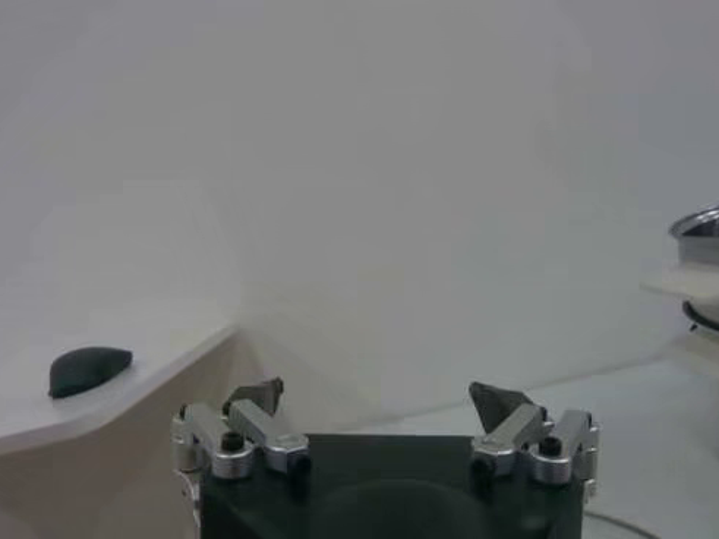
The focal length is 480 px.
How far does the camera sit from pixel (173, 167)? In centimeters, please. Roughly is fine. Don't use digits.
Sixty-five centimetres.
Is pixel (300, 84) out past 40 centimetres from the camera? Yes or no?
Yes.
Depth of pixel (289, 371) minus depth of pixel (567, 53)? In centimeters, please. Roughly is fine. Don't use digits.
Ten centimetres.
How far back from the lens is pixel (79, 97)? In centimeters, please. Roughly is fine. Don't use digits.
Sixty-four centimetres.
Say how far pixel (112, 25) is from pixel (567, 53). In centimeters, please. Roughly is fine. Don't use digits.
Fifty-eight centimetres.
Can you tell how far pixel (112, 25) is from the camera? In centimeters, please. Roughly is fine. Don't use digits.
Sixty-two centimetres.
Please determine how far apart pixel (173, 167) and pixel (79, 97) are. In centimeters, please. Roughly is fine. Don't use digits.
Fifteen centimetres.
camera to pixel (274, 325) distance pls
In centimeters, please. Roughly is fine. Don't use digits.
Seventy centimetres.
